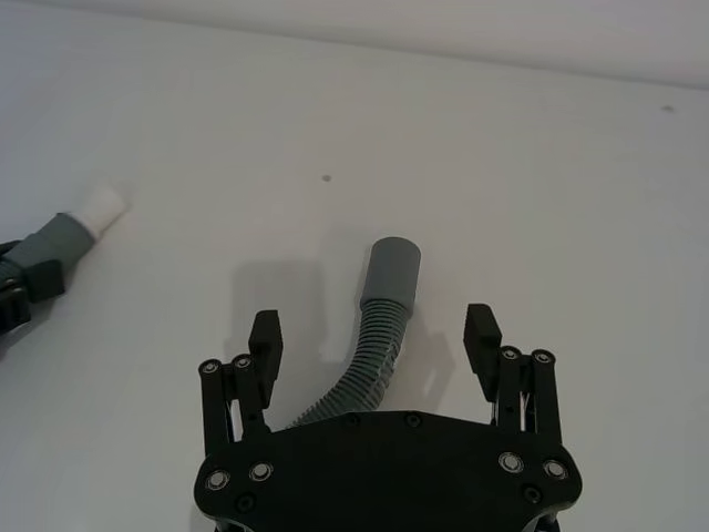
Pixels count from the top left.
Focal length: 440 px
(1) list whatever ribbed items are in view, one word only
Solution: Hose
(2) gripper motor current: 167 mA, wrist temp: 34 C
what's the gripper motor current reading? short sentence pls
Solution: The gripper motor current is 167 mA.
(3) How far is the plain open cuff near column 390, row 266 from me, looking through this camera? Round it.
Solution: about 24 cm
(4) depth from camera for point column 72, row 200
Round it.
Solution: about 29 cm
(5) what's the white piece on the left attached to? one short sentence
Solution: It's on the end of a grey cuff.
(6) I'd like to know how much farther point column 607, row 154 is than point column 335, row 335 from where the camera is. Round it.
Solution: about 8 cm
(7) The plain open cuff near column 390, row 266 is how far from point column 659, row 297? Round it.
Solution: about 17 cm
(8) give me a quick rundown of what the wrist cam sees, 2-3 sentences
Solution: A bent grey ribbed hose with a smooth grey end lies on a white surface, between the open black fingers of the gripper. At the left edge, another black gripper part is at a grey cuff with a white tip.
